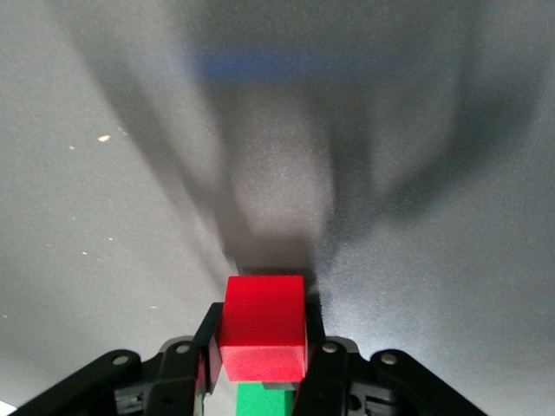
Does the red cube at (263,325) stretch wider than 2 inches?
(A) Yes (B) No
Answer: B
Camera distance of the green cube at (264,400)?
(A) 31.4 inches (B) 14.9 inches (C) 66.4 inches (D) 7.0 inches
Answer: D
